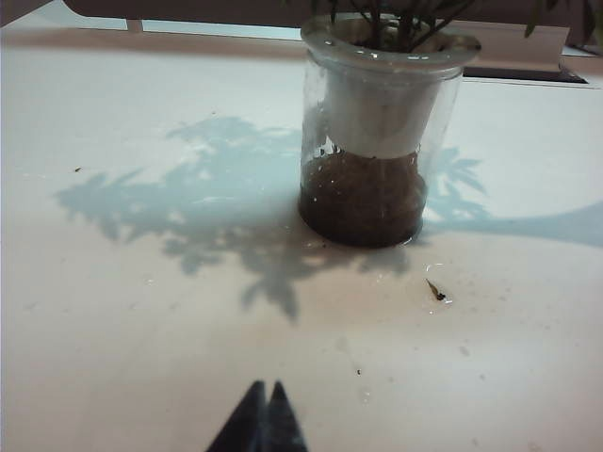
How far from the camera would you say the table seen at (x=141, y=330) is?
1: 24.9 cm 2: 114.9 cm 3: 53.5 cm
1
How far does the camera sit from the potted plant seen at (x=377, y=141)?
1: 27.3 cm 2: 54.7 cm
1
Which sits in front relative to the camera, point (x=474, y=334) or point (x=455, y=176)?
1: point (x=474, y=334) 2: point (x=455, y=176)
1
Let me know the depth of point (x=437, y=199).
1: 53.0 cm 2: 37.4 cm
2
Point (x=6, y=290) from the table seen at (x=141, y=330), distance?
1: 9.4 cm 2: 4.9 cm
1
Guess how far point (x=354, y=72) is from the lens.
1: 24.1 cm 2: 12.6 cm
1
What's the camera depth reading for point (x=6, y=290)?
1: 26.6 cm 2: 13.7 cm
1
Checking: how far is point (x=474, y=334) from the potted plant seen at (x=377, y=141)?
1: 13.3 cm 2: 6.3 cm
1
